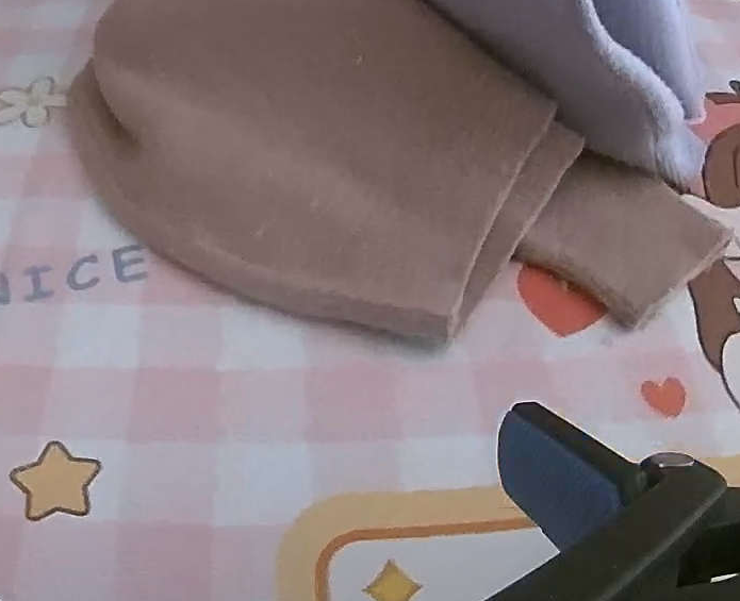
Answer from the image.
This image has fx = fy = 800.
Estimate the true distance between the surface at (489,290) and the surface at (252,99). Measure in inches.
around 4.2in
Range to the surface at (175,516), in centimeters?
around 20.5cm
